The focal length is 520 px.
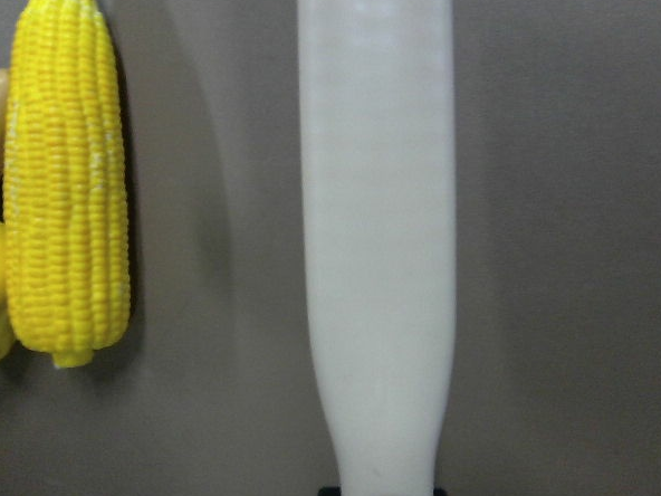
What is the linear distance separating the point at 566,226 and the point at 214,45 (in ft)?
0.570

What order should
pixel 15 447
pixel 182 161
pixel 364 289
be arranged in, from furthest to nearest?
1. pixel 15 447
2. pixel 182 161
3. pixel 364 289

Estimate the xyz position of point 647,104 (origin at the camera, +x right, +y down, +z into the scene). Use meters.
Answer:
(0.120, -0.055, 0.193)

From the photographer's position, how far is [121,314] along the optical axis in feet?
0.799

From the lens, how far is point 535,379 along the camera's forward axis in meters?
0.216

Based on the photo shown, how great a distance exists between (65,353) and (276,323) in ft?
0.318

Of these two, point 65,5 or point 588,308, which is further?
point 65,5

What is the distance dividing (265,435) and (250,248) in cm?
9.2

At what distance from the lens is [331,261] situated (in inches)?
4.88

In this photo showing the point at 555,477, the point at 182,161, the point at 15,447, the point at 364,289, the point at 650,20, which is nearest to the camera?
the point at 364,289

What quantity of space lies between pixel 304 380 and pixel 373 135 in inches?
6.10

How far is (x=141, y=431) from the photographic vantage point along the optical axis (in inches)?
10.73

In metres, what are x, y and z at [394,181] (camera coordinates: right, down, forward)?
(0.015, -0.016, 0.120)

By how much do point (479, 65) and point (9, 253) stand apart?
0.720ft

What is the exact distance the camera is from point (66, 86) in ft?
0.748

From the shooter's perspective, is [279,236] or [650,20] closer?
[650,20]

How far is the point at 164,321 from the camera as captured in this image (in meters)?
0.261

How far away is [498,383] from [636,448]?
59mm

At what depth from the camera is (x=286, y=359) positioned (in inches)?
9.69

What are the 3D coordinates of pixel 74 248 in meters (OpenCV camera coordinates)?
(-0.113, 0.000, 0.230)

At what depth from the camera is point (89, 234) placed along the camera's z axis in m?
0.233

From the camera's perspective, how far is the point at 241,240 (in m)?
0.245
